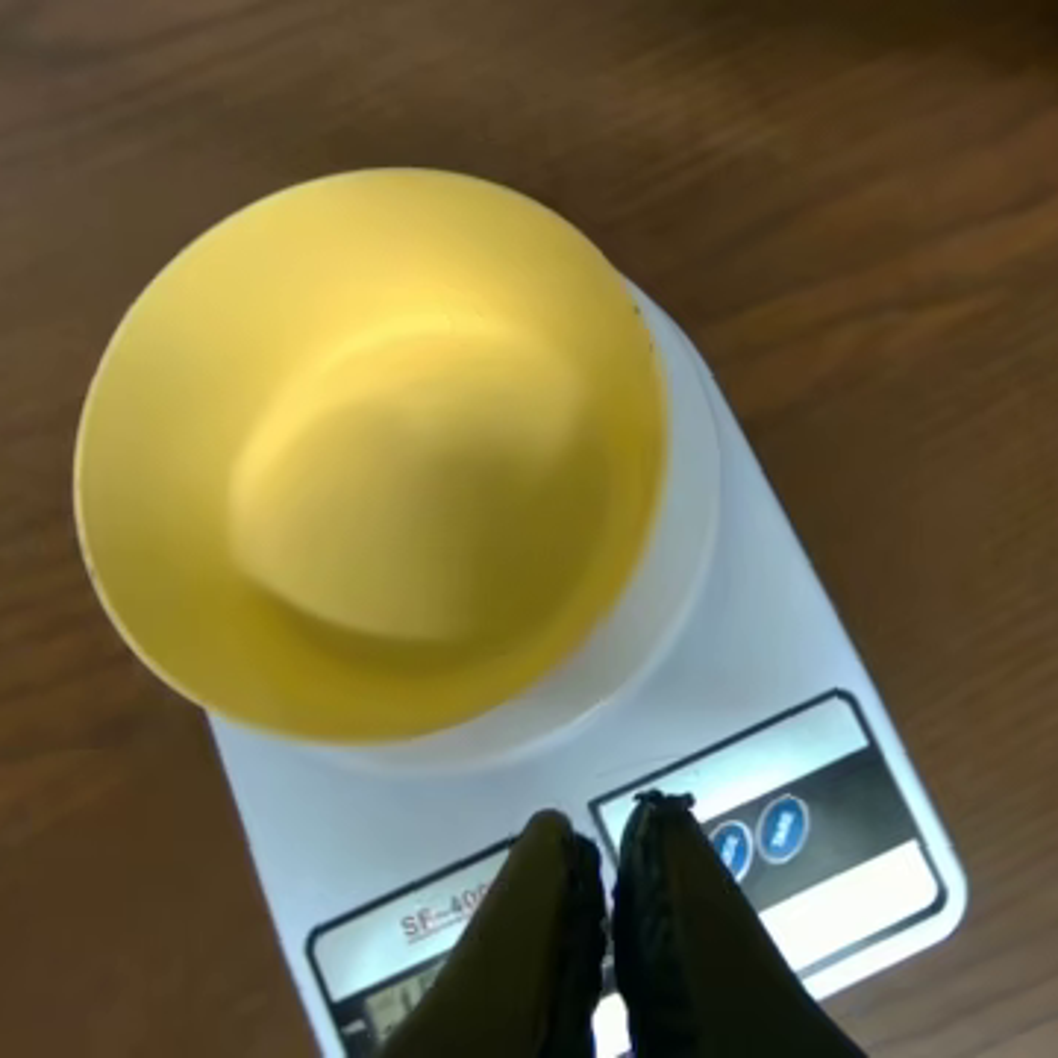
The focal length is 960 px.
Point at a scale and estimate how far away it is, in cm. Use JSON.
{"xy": [794, 648], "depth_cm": 22.9}
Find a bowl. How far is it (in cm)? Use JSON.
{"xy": [368, 442], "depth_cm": 22.3}
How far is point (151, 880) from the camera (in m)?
0.245
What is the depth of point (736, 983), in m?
0.060
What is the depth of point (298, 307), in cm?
21.8
